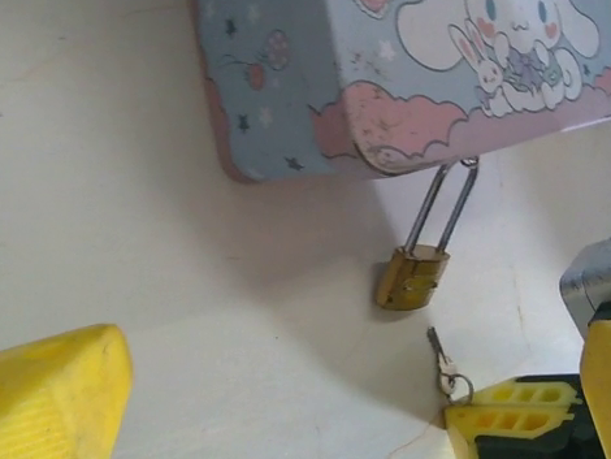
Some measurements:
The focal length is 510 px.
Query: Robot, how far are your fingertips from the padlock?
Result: 12.0 centimetres
